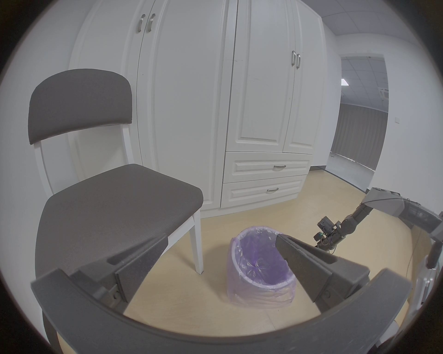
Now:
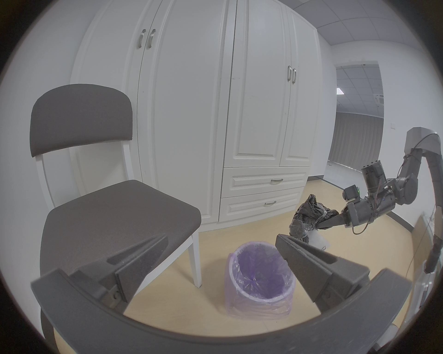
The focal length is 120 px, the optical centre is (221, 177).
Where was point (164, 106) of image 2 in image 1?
[164, 88]
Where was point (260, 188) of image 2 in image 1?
[262, 174]
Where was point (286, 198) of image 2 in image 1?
[288, 185]
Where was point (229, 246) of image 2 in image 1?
[231, 232]
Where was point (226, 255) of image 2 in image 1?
[228, 240]
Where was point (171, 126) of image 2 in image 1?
[172, 108]
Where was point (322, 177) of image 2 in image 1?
[324, 167]
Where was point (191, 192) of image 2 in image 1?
[192, 177]
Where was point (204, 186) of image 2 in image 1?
[205, 170]
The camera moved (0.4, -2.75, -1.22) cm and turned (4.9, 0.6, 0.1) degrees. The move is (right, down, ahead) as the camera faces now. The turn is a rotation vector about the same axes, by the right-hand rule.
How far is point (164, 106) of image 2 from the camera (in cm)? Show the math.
Match in image 1: (164, 88)
Lens distortion: too large to triangulate
Depth ≈ 42.0 cm
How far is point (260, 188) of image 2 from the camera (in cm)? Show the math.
Match in image 1: (262, 174)
Lens distortion: small
Corrected for the turn = (262, 174) rotated by (-4.9, -0.6, -0.1) degrees = (261, 184)
Disparity in y = 184 − 188 = -4 px, too small to triangulate
Depth ≈ 75.7 cm
